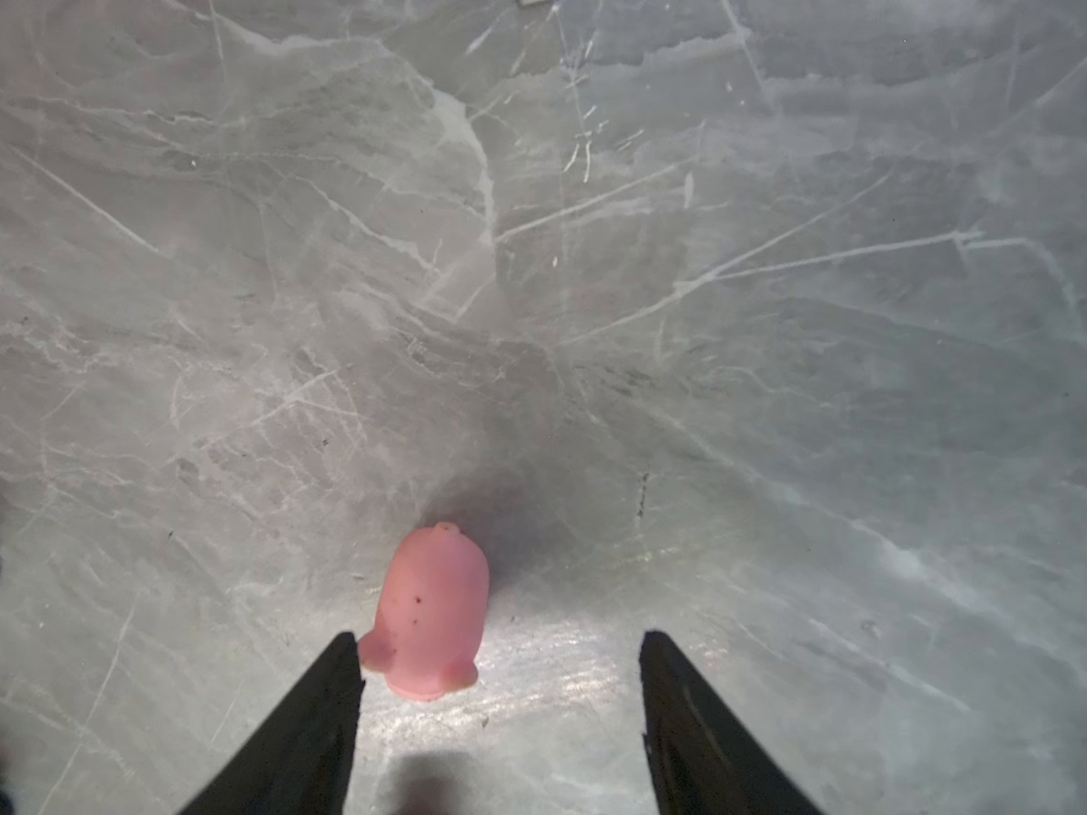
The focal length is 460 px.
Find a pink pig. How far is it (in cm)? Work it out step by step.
Position in the image: (418, 646)
Opposite edges: (379, 604), (484, 618)
Apparent span = √((484 − 379)² + (618 − 604)²) = 106 px
Physical span ≈ 2.9 cm
Depth = focal length × physical span ÷ apparent span = 460 × 2.9 ÷ 106 = 12.6 cm
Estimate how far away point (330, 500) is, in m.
0.15
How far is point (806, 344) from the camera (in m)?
0.15
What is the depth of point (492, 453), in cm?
14.9
